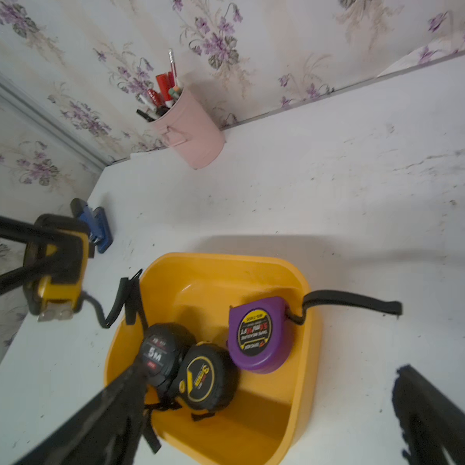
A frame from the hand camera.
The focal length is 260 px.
> Gripper pointing at the black strap near 320,297 with under 40 millimetres of offset from its axis?
(a) No (b) Yes
(a)
> Estimate how far from the lens the black strap near 320,297 is.
(a) 202 millimetres (b) 307 millimetres (c) 132 millimetres
(a)
> Find the left/right offset of the purple tape measure near 260,322 relative to the tips of the gripper. No need to be exact.
left by 5 millimetres
> How far does the TCP still need to travel forward to reach the level of the purple tape measure near 260,322?
(a) 25 millimetres (b) 78 millimetres (c) 44 millimetres (d) 137 millimetres
(d)
